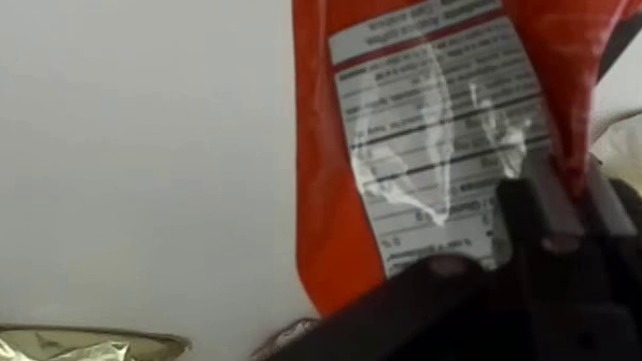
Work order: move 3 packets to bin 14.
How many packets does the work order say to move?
The work order says to move 3 packets.
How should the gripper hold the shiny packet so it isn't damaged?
Hold it firmly but gently, without squeezing hard, so that the thin wrapper doesn't burst or tear.
How far off is the spot at x=242, y=126 from the orange packet seen at x=455, y=28?
27.8 cm
Which one is deeper in the image, the spot at x=555, y=259 or the counter seen at x=79, y=95?
the counter seen at x=79, y=95
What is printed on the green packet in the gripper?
The packet in the gripper is orange-red, not green, and it has a pale panel of dark printed text that looks like a nutrition label.
Work out how far the counter seen at x=79, y=95 is from the spot at x=539, y=14.
29.6 cm
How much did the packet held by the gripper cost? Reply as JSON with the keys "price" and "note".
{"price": null, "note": "The price can't be told from the photo."}
